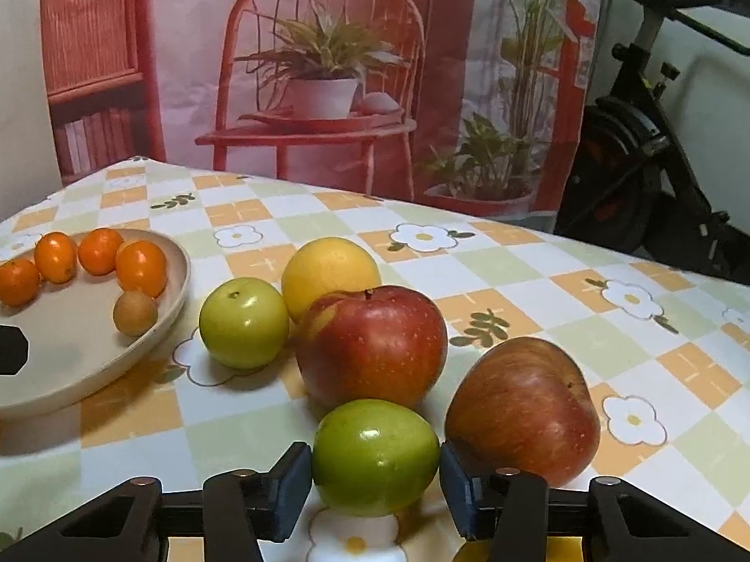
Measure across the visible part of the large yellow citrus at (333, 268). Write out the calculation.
Real size ≈ 5.0 cm
Edge pixels: (282, 291), (368, 253)
Size in the image = √((368 − 282)² + (291 − 253)²) = 94 px
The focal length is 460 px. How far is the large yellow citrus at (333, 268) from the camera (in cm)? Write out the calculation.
Depth = focal length × real size ÷ size in the image = 460 × 5.0 ÷ 94 = 24.5 cm
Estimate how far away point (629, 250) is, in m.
1.145
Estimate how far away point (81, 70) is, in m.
0.566
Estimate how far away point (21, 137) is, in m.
0.788
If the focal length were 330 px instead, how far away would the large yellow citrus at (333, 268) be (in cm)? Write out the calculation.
Depth = focal length × real size ÷ size in the image = 330 × 5.0 ÷ 94 = 17.6 cm
